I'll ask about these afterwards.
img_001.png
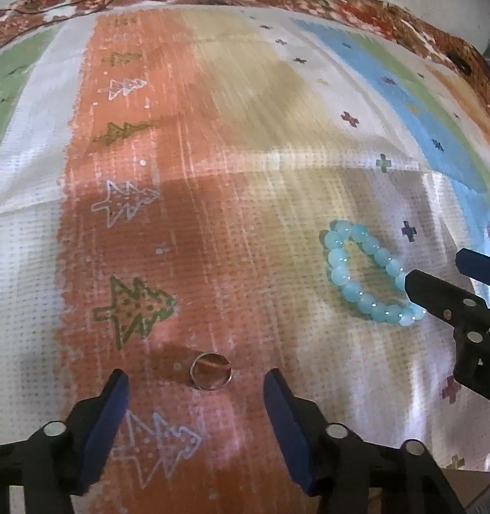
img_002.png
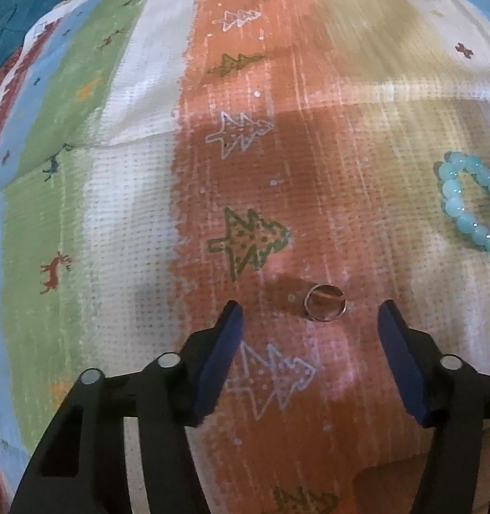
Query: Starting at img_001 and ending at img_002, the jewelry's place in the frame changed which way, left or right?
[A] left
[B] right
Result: B
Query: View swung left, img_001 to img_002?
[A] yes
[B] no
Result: A
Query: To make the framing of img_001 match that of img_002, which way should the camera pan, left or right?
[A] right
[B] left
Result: B
